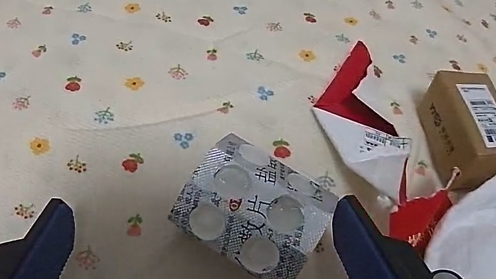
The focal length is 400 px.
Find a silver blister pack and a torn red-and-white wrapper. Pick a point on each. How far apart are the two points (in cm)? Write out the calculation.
Silver blister pack: at (254, 212), depth ≈ 10.7 cm
Torn red-and-white wrapper: at (357, 117), depth ≈ 15.5 cm
Difference across the image ≈ 5.5 cm
Depth difference = 15.5 - 10.7 = 4.8 cm
Straight-line distance = sqrt(difference across the image^2 + depth difference^2) = sqrt(5.5^2 + 4.8^2) = 7.3 cm
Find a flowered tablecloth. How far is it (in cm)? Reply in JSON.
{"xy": [104, 44], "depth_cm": 18.0}
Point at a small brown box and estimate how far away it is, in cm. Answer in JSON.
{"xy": [468, 129], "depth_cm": 13.0}
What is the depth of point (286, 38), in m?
0.193
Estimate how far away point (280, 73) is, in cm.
17.7
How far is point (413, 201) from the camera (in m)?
0.111
